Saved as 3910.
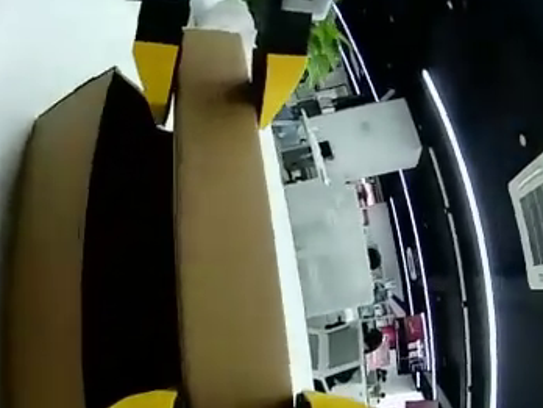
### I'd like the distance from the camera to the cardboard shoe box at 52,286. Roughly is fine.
13 cm

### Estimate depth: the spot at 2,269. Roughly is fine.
16 cm

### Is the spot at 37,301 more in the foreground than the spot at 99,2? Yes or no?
yes

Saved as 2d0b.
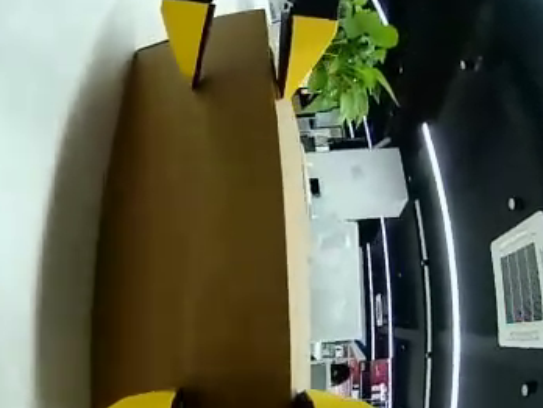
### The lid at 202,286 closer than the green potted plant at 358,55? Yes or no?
yes

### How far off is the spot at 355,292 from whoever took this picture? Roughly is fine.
117 cm

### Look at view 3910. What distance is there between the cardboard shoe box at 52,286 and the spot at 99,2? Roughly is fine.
37 cm

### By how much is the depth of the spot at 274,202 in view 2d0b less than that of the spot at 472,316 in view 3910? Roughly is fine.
401 cm

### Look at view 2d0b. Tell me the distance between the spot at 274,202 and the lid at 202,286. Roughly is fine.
4 cm

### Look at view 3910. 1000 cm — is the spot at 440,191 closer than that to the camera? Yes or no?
yes

